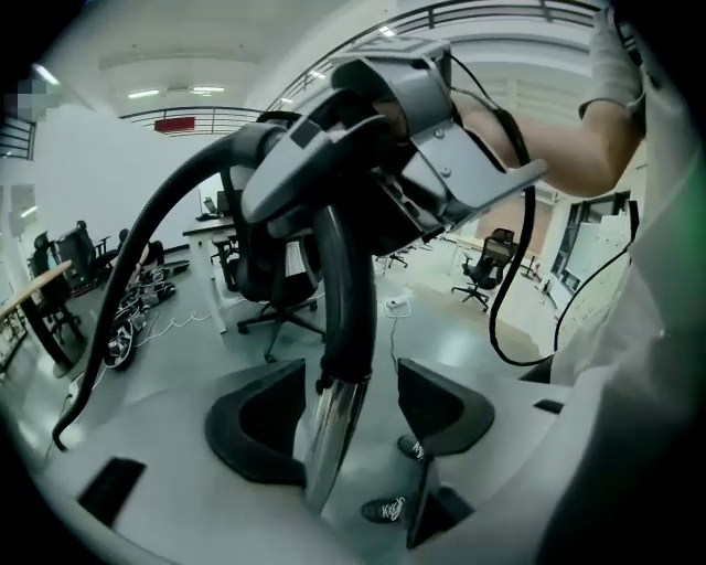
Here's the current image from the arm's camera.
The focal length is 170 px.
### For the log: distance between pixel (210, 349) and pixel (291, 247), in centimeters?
97.7 centimeters

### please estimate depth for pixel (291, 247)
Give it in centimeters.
72.6 centimeters

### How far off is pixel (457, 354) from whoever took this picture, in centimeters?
109.1 centimeters

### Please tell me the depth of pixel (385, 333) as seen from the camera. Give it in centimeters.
125.9 centimeters

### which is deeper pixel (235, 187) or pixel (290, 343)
pixel (290, 343)

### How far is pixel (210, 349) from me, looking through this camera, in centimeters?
90.3 centimeters

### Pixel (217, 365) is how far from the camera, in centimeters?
81.6 centimeters

